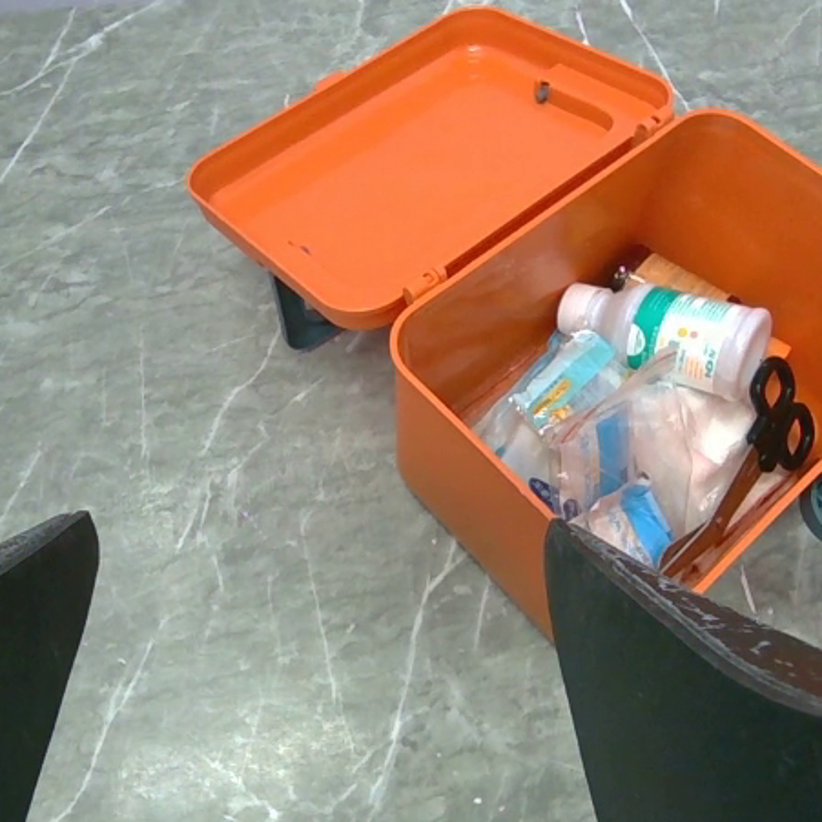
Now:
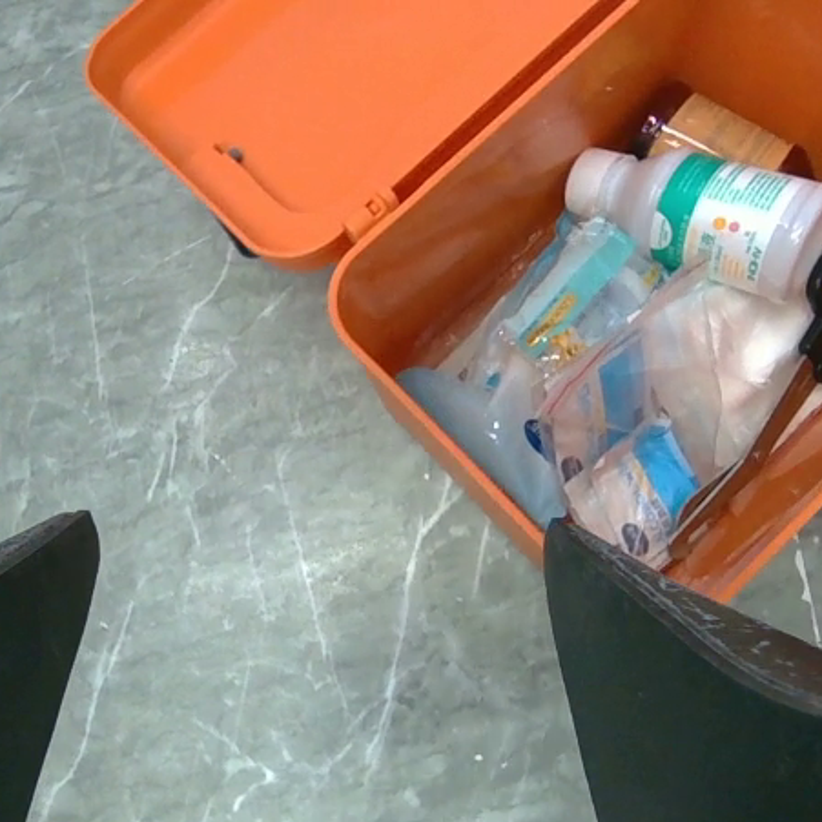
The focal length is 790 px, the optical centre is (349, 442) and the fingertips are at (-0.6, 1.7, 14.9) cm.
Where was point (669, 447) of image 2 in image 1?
[650, 504]
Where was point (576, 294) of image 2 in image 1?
[571, 380]
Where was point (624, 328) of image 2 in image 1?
[614, 397]
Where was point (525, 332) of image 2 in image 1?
[531, 405]
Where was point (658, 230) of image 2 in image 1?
[634, 339]
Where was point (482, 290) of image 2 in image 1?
[485, 390]
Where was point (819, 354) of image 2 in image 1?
[763, 446]
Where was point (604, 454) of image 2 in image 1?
[598, 500]
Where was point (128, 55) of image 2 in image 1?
[221, 176]
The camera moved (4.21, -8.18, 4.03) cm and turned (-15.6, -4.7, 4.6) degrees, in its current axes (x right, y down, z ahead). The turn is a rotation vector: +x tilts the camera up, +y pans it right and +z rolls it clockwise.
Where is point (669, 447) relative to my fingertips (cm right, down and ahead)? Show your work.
In image 1: (650, 504)
Lens distortion: small
With the camera's turn undone = (650, 504) rotated by (15.6, 4.7, -4.6) degrees = (730, 256)
Disparity in y = 256 − 447 = -191 px
Pixels from centre = 256 − 442 = -186 px
Depth = (focal length × move down − pixels from centre × move ahead) / disparity = (790 × (-8.18) − (-186) × 4.03) / (-191) = (-6462.2 − (-749.58)) / (-191) = -5712.62 / (-191) = 29.9 cm
Right of the camera = (x − centre x) × depth / focal length = (669 − 349) × 29.9 / 790 = 12.1 cm
Down from the camera = (y − centre y) × depth / focal length = (447 − 442) × 29.9 / 790 = 0.2 cm
From the fingertips = (right, down, depth) − fingertips = (12.1, 0.2, 29.9) − (-0.6, 1.7, 14.9) = (12.7, -1.5, 15.0) cm
Between the fingers? no
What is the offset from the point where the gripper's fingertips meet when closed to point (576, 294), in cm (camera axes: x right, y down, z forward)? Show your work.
In image 1: (571, 380)
Lens distortion: small
With the camera's turn undone = (571, 380) rotated by (15.6, 4.7, -4.6) degrees = (645, 125)
Disparity in y = 125 − 294 = -169 px
Pixels from centre = 125 − 442 = -317 px
Depth = (focal length × move down − pixels from centre × move ahead) / disparity = (790 × (-8.18) − (-317) × 4.03) / (-169) = (-6462.2 − (-1277.51)) / (-169) = -5184.69 / (-169) = 30.7 cm
Right of the camera = (x − centre x) × depth / focal length = (576 − 349) × 30.7 / 790 = 8.8 cm
Down from the camera = (y − centre y) × depth / focal length = (294 − 442) × 30.7 / 790 = -5.8 cm
From the fingertips = (right, down, depth) − fingertips = (8.8, -5.8, 30.7) − (-0.6, 1.7, 14.9) = (9.4, -7.5, 15.8) cm
Between the fingers? no
